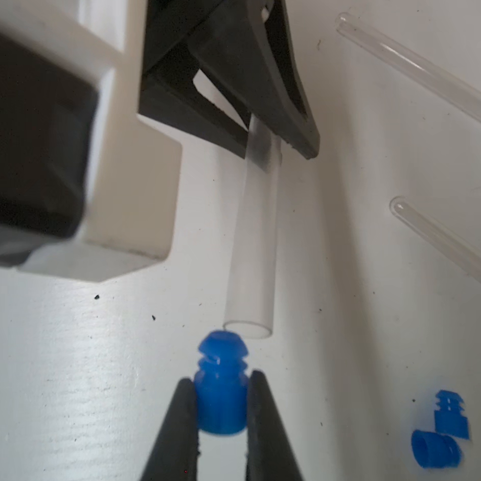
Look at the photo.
> How wide must the gripper open to fit around the blue stopper at 219,379 (centimetres)?
1.4 cm
> How much is the distance from the bare tube at 365,36 to the blue stopper at 219,379 (centimetres)?
28.8 cm
> Need depth of the bare tube at 365,36 from the camera. Give it in centimetres.
28.4 cm
